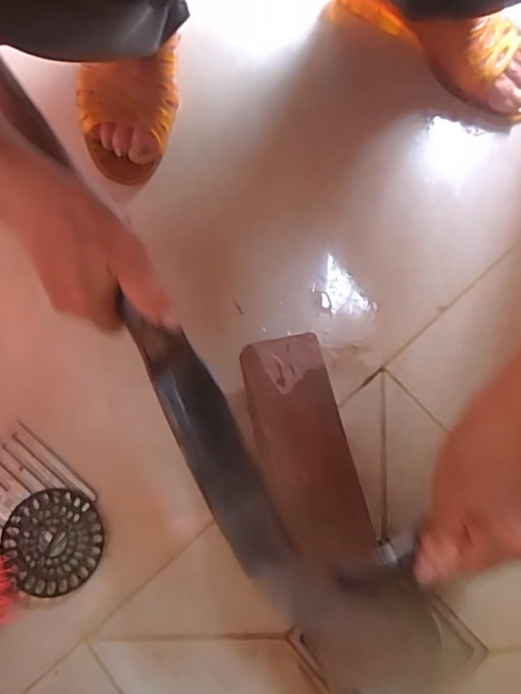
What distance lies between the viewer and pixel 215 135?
1.603ft

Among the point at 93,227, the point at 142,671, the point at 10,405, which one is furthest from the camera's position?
the point at 10,405

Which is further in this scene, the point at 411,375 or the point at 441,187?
the point at 441,187

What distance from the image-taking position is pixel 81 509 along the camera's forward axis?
385mm

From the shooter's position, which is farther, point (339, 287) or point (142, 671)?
point (339, 287)

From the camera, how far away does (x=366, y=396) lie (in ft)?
1.403

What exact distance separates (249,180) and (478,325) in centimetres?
23.0

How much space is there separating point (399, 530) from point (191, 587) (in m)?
0.155

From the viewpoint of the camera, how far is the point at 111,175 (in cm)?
46.6

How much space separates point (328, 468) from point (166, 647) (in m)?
0.172

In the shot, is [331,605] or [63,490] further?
[63,490]

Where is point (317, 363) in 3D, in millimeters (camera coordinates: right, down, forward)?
(37, 10, 353)

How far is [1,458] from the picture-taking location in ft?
1.285

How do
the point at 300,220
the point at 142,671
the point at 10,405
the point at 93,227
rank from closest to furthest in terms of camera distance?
the point at 93,227 → the point at 142,671 → the point at 10,405 → the point at 300,220

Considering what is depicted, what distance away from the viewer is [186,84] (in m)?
0.491

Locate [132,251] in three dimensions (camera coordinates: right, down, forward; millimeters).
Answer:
(-75, -56, 306)

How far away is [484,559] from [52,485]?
289 mm

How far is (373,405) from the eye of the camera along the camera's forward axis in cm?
42.6

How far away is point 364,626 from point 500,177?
0.391 metres

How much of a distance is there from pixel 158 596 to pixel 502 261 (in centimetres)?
38.3

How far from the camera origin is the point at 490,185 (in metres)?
0.484

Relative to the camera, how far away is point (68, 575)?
370 millimetres

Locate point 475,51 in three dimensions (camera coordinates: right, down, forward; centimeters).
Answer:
(18.8, -26.2, 47.9)
